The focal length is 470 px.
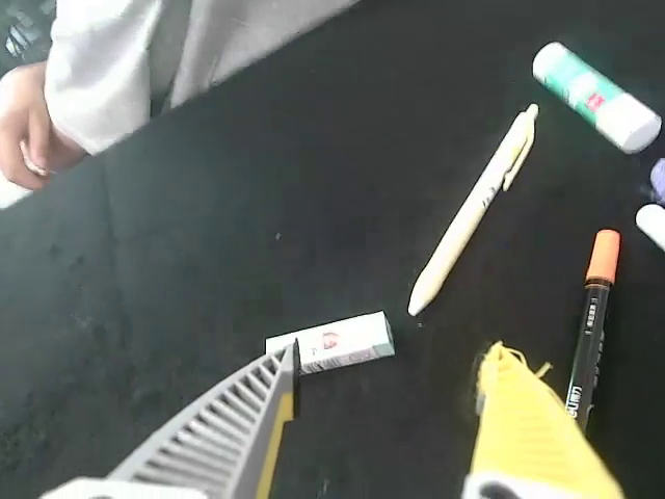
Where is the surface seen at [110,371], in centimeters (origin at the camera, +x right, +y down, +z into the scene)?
(-12.3, 7.4, 27.6)

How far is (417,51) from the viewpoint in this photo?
13.45 inches

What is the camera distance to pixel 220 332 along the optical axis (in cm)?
26.4

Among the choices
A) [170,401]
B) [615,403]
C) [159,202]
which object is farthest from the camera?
[159,202]

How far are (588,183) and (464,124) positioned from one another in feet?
0.265

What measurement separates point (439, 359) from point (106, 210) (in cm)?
27.4

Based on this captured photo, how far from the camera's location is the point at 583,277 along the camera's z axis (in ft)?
0.694

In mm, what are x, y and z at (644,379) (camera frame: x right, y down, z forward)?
(125, 52, 183)

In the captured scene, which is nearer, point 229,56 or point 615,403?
point 615,403

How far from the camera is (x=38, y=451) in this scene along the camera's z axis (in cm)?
26.4

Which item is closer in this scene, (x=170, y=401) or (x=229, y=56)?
(x=170, y=401)

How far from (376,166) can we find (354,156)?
2.0 cm

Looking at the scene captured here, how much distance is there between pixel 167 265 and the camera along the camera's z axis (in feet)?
1.012

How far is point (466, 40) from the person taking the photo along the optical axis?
0.329m

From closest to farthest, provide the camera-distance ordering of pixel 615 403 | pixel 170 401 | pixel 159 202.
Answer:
pixel 615 403 → pixel 170 401 → pixel 159 202

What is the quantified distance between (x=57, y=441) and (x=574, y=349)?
10.55 inches

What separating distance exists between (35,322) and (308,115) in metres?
0.236

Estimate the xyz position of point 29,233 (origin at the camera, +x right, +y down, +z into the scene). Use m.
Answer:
(-0.235, -0.009, 0.382)

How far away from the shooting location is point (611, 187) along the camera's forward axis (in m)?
0.230

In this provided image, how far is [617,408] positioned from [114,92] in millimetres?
436

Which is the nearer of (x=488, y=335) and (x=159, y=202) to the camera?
(x=488, y=335)

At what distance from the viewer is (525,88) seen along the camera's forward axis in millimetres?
285

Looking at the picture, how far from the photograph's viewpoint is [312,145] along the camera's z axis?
324 mm
